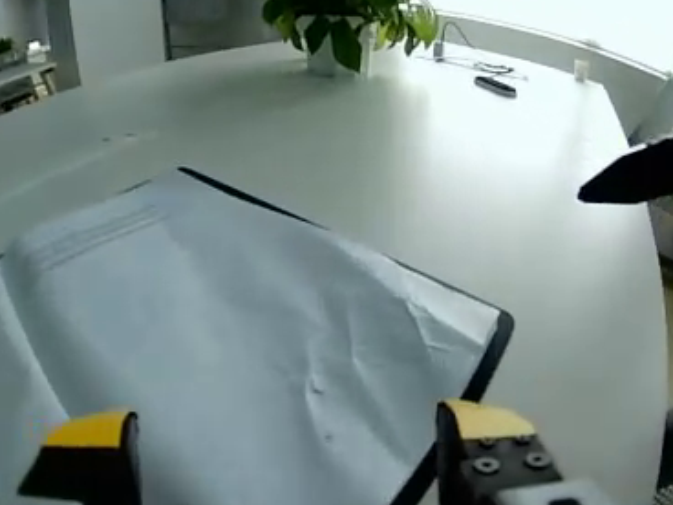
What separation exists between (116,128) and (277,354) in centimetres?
45.9

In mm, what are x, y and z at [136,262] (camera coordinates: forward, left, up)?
(218, 125, -7)

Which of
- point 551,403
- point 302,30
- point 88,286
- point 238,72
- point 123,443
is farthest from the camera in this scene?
point 238,72

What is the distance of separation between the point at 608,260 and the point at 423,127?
296 millimetres

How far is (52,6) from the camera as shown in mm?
1769

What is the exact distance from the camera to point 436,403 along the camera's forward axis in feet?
0.505

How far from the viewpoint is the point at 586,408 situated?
0.519 feet

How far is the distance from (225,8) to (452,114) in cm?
286.4

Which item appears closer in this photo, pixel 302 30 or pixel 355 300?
pixel 355 300

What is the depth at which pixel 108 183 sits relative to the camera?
1.066 feet

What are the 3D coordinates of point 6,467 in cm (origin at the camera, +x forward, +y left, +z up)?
(10.0, 13.8, -9.8)

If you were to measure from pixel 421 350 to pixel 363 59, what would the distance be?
66.9 cm

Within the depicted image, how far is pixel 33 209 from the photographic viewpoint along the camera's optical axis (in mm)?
282

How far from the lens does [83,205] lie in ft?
0.946

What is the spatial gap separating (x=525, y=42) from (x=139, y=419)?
7.487 feet

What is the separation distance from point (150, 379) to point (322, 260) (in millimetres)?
119

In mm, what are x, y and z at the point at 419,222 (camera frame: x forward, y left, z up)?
(290, -64, 23)

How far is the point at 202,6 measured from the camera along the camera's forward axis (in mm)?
2605

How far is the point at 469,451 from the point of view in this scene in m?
0.083

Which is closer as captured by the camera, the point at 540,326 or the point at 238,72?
the point at 540,326

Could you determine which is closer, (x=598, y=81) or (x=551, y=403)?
(x=551, y=403)

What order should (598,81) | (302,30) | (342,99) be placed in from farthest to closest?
1. (598,81)
2. (302,30)
3. (342,99)

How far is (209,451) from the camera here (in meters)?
0.130
